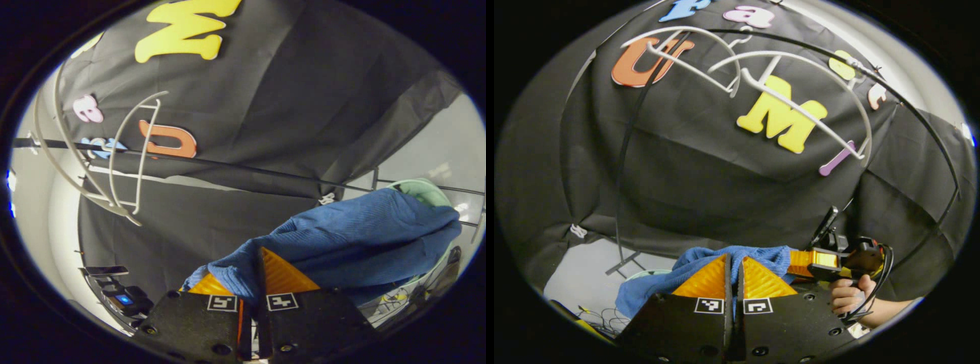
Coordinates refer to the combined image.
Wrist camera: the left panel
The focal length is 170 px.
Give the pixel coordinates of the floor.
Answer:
[432, 152]

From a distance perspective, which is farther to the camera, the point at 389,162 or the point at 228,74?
the point at 389,162

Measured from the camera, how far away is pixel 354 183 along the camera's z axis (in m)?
0.802

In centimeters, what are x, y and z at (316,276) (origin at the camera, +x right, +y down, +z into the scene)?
(6.7, 9.9, 11.5)

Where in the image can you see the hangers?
[113, 161]

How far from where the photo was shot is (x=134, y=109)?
0.454 meters

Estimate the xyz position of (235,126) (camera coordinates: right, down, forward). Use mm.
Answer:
(-31, -249, 612)

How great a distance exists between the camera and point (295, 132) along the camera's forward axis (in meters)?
0.624

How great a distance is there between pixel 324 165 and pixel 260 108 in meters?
0.531

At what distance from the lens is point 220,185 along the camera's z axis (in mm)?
932

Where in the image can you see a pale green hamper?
(419, 192)

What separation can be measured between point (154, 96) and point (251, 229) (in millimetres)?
917

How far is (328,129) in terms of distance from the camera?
0.592m

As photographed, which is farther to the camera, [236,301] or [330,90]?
[330,90]

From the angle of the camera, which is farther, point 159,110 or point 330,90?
point 159,110

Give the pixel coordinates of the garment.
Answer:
[361,242]

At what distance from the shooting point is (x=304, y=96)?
0.461 metres

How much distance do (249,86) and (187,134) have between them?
1.146 ft

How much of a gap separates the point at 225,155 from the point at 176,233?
2.118 ft

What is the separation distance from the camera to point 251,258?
4.57 inches

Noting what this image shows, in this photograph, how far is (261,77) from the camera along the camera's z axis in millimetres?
406
